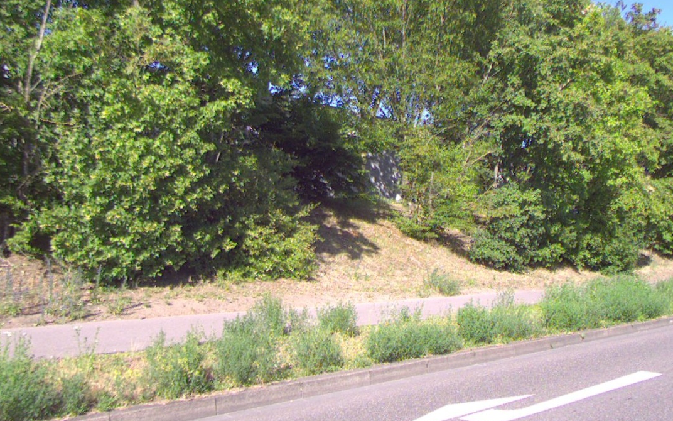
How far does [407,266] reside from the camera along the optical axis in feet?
52.9

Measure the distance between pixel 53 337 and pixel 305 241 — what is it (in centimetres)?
673

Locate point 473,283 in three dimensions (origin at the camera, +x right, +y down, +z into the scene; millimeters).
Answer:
(3465, 1797, 15986)

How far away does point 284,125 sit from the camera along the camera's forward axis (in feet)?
54.5

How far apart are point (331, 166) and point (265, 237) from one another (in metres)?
5.33

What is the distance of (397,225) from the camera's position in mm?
18911

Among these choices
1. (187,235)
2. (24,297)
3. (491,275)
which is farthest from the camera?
(491,275)

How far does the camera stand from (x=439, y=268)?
51.2 ft

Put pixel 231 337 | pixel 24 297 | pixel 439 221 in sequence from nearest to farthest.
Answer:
pixel 231 337 < pixel 24 297 < pixel 439 221

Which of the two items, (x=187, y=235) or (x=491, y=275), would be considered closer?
(x=187, y=235)

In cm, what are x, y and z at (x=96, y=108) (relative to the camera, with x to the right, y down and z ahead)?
(-412, -168, 1059)

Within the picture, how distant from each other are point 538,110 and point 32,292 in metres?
13.3

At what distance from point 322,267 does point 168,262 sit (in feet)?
14.0

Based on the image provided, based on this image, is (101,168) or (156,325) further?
(101,168)

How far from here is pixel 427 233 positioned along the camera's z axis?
18605mm

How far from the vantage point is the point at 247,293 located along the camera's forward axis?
37.3 feet

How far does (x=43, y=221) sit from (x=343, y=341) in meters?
5.08

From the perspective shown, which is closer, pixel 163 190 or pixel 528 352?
pixel 528 352

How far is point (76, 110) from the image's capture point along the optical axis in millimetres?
11838

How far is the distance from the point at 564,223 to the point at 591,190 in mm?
3960

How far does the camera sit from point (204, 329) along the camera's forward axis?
24.9 ft

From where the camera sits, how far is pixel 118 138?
34.0ft

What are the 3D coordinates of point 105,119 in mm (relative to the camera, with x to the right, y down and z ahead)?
(-3923, -1480, 10460)
